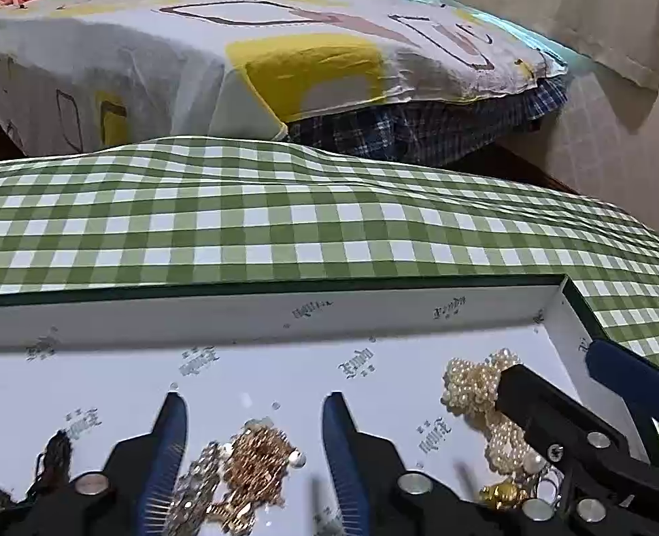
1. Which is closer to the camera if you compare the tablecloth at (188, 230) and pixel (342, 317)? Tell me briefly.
The closer one is pixel (342, 317).
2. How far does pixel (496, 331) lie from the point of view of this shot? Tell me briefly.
Pixel (496, 331) sits about 22.0 centimeters away.
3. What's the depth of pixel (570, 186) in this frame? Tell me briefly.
Maybe 145.5 centimeters.
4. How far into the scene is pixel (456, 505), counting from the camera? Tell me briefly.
About 7.0 centimeters from the camera.
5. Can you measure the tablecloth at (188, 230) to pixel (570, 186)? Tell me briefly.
I'd say 164.2 centimeters.
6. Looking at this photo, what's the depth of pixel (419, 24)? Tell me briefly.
About 80.6 centimeters from the camera.
